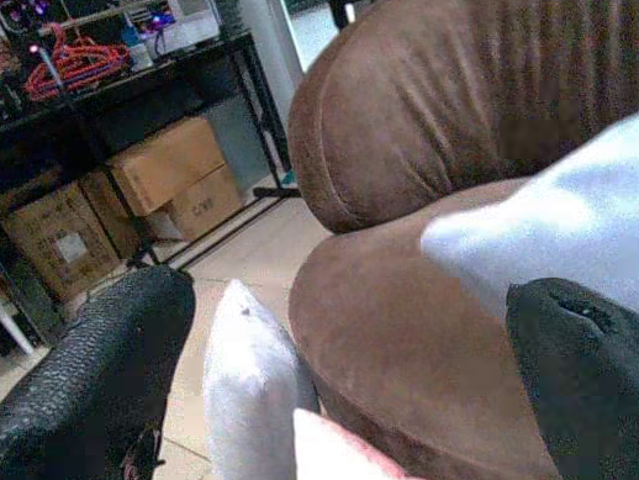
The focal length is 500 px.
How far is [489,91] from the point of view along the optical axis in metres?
0.78

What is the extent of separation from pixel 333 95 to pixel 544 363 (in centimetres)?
71.5

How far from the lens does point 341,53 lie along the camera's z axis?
30.86 inches

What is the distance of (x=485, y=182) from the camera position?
83.0 cm

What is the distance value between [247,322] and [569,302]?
1.999 feet

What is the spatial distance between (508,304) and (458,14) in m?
0.79

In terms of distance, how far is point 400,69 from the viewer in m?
0.78

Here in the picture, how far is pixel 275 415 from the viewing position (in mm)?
580

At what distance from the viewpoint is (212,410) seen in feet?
2.06

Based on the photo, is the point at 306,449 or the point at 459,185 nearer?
the point at 306,449

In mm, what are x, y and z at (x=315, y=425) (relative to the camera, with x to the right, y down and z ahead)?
(-5, 208, 553)

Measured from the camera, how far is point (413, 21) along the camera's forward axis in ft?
2.59

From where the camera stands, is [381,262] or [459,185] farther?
[459,185]

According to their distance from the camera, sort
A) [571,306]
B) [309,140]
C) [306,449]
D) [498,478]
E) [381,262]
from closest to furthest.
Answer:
[571,306] < [498,478] < [306,449] < [381,262] < [309,140]

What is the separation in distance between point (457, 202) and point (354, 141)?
18.0 centimetres

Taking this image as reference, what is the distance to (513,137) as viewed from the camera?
78.7 centimetres

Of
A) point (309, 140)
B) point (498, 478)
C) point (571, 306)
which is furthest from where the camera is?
point (309, 140)

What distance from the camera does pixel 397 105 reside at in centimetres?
77.8

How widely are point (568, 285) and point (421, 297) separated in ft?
1.52

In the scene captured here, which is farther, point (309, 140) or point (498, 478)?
point (309, 140)

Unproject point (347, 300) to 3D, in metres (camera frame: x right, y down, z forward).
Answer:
(0.033, 0.074, 0.607)

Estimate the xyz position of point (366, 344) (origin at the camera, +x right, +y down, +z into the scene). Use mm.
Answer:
(50, 112, 532)

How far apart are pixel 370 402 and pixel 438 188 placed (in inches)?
16.82
